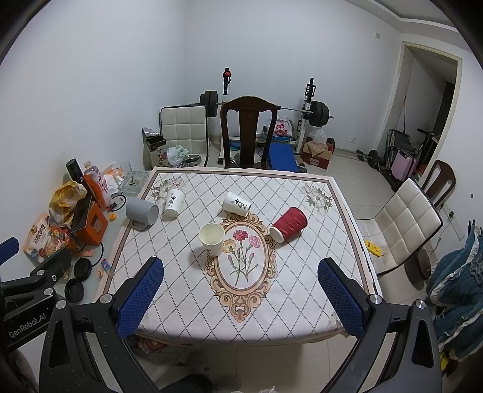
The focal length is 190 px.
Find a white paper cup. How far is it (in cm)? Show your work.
Pixel: (236, 204)
Edge pixels: (223, 199), (248, 211)
Size in pixels = √((248 - 223)² + (211 - 199)²) = 28 px
Actual size ≈ 9.6 cm
Distance from the camera = focal length · actual size / size in pixels = 190 · 9.6 / 28 = 65.1 cm
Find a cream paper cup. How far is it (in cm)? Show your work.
Pixel: (212, 239)
Edge pixels: (209, 250), (213, 222)
Size in pixels = √((213 - 209)² + (250 - 222)²) = 28 px
Actual size ≈ 8.2 cm
Distance from the camera = focal length · actual size / size in pixels = 190 · 8.2 / 28 = 55.6 cm
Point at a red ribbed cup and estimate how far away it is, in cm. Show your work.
Pixel: (288, 223)
Edge pixels: (274, 240), (302, 212)
Size in pixels = √((302 - 274)² + (240 - 212)²) = 40 px
Actual size ≈ 13.1 cm
Distance from the camera = focal length · actual size / size in pixels = 190 · 13.1 / 40 = 62.2 cm
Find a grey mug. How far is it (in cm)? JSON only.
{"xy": [141, 211], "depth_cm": 57.6}
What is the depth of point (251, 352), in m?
0.870
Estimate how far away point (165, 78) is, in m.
1.270
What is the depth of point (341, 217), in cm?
70.3
